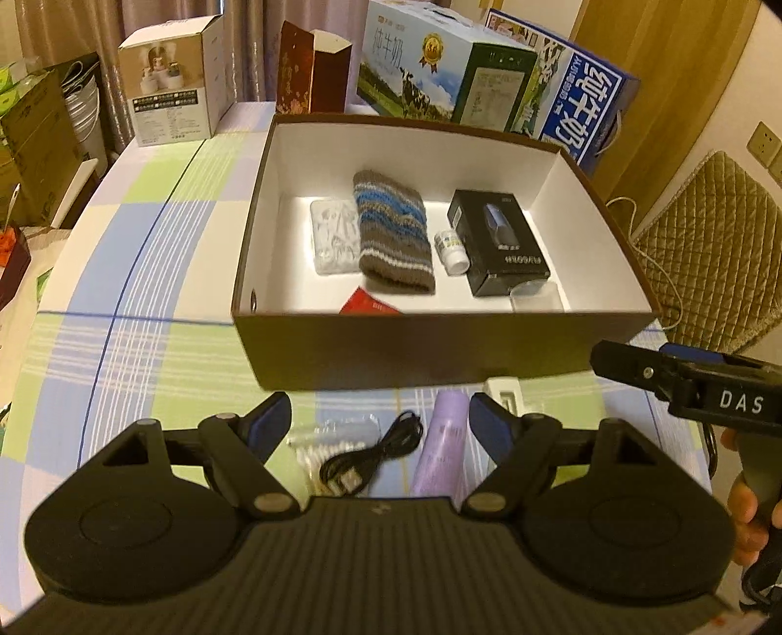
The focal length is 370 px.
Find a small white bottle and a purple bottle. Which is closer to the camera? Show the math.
Small white bottle: pixel (452, 251), depth ≈ 37.1 cm
Purple bottle: pixel (440, 439), depth ≈ 26.7 cm
Comparison: 26.7 < 37.1
Answer: purple bottle
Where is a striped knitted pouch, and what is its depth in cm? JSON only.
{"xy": [393, 232], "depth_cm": 35.5}
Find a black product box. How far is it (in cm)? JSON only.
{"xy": [498, 242], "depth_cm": 36.1}
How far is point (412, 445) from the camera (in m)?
0.270
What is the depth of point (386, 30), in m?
0.443
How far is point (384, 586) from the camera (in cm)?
4.1
